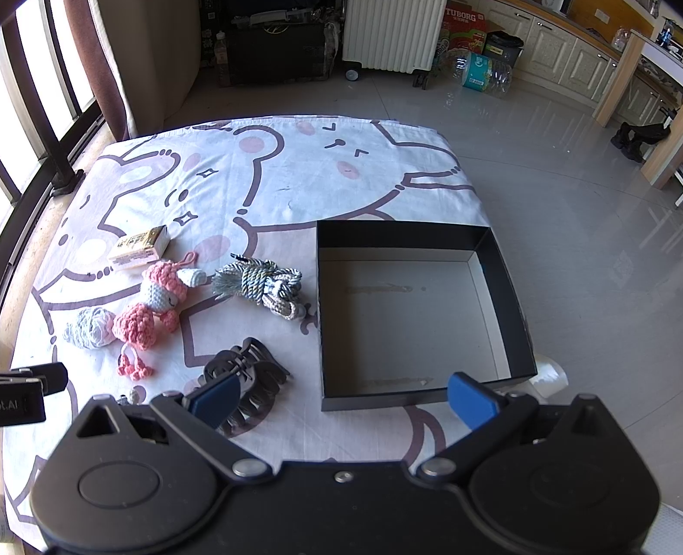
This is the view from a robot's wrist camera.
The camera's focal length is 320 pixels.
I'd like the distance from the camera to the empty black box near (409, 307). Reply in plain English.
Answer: The distance from the camera to the empty black box near (409, 307) comes out to 35.0 cm.
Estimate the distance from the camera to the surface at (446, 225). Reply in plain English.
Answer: In this image, the depth of the surface at (446, 225) is roughly 33.5 cm.
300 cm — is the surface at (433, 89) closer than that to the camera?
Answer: Yep
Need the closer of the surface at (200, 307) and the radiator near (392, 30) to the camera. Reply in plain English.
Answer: Comparing the surface at (200, 307) and the radiator near (392, 30), the smaller distance from the camera belongs to the surface at (200, 307).
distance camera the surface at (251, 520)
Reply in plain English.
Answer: The range from the camera to the surface at (251, 520) is 4.0 cm.
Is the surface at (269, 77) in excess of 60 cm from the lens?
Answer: Yep
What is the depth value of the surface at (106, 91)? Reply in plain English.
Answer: The camera sees the surface at (106, 91) at a depth of 46.1 cm.
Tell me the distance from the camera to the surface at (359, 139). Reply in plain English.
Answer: The distance from the camera to the surface at (359, 139) comes out to 52.9 cm.
